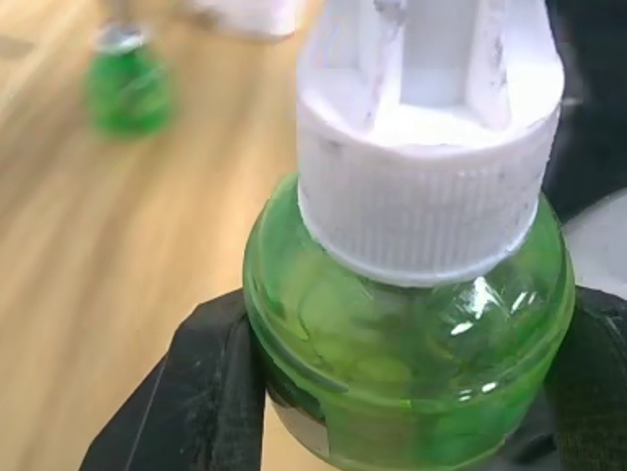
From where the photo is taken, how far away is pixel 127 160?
1.073 feet

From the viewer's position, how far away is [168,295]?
0.271 metres

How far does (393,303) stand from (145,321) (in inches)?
8.25

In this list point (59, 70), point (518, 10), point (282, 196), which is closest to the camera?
point (518, 10)

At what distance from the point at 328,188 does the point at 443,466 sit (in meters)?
0.040

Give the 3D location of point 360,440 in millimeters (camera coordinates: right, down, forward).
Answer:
(5, 24, 76)

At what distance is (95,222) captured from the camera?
29.6 cm

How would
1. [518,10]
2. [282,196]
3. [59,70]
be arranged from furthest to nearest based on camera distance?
[59,70], [282,196], [518,10]

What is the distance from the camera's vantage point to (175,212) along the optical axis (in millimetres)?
305

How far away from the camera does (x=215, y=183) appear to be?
12.68 inches

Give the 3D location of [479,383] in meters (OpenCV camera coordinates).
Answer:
(0.018, 0.016, 0.070)

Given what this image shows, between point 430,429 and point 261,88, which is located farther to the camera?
point 261,88

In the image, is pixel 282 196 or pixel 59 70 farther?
pixel 59 70

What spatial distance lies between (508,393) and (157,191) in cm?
26.3

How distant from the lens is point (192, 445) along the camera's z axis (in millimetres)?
62

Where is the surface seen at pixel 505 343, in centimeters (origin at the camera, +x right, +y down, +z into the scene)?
(2.1, 1.2, 7.0)

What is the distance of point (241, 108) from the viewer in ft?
1.210

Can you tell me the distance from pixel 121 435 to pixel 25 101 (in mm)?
331

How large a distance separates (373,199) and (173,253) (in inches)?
9.36

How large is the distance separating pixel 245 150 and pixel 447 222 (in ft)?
0.949

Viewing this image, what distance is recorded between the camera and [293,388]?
7.6 cm

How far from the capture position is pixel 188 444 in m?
0.062

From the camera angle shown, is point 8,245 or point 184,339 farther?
point 8,245
